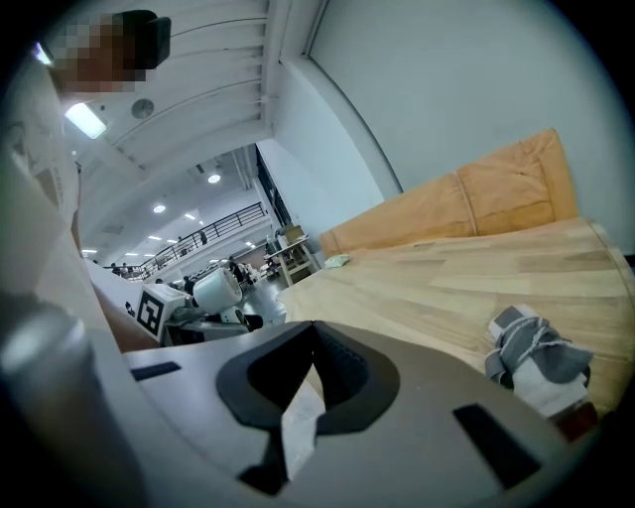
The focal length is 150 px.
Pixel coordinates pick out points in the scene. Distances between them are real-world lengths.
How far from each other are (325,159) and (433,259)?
43.96 inches

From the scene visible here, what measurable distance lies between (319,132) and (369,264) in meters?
1.10

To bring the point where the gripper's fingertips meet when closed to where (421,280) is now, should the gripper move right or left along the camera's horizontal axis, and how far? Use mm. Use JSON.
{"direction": "right", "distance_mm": 327}

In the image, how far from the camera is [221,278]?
18.8 centimetres

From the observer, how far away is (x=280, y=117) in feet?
4.73

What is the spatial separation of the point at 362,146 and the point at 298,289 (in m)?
1.03

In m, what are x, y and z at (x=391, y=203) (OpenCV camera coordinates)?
(0.418, -0.264, 0.776)

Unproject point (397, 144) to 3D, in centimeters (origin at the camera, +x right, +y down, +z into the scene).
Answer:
(47.5, -63.1, 72.0)

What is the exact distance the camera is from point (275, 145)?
1987 millimetres

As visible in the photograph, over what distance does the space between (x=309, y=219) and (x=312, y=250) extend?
0.47 m

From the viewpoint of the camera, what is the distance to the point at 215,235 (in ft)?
18.05

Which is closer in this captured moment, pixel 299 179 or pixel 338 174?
pixel 338 174

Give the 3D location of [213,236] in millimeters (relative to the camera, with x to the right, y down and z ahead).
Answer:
(-4244, -579, 5468)

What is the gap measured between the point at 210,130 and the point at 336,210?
206.7 centimetres

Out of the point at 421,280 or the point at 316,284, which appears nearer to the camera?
the point at 421,280

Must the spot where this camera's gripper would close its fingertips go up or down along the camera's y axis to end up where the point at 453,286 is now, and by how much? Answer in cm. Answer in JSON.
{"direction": "down", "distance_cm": 3.6}

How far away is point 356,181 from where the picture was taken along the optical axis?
3.237 ft

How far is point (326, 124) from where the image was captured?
3.036ft

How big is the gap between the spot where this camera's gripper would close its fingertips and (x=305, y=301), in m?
0.64

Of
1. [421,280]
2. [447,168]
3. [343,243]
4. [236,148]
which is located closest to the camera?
[421,280]

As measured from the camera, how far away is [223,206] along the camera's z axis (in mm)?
5519

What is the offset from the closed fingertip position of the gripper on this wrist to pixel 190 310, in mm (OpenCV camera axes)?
(-197, 42, 83)

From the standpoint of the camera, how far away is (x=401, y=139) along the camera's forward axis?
683 mm

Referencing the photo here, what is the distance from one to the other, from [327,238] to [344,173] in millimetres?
813

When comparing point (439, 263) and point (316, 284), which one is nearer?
point (439, 263)

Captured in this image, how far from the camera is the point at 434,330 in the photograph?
8.87 inches

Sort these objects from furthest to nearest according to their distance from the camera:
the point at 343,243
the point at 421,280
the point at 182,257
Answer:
1. the point at 182,257
2. the point at 343,243
3. the point at 421,280
